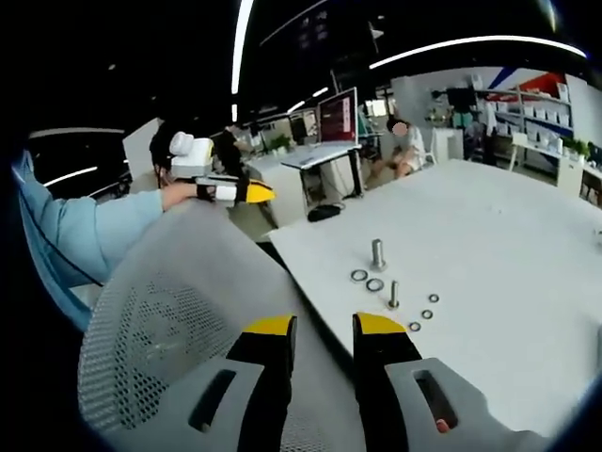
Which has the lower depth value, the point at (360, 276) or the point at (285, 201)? Between the point at (360, 276) and the point at (285, 201), the one that comes first in depth is the point at (360, 276).
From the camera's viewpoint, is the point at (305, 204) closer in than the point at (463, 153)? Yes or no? Yes
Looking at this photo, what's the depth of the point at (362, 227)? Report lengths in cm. The point at (362, 227) lies at roughly 54.5 cm from the camera.
